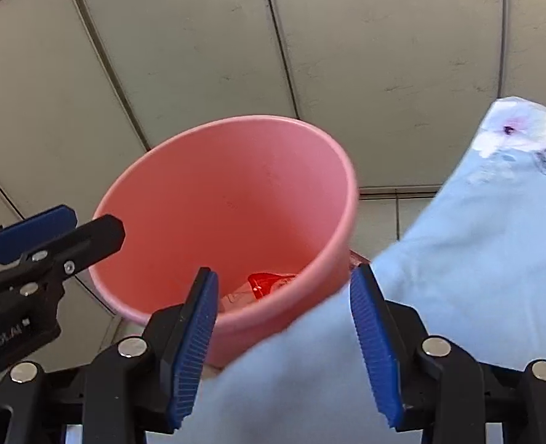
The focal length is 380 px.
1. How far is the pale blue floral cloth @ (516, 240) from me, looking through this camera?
About 21.0 centimetres
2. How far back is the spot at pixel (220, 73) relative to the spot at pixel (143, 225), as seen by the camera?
About 32.4 centimetres
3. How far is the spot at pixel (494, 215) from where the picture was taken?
About 22.5 centimetres
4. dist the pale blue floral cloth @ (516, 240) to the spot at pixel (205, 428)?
About 21.7 centimetres
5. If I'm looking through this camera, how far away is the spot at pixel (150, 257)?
About 36.1 centimetres
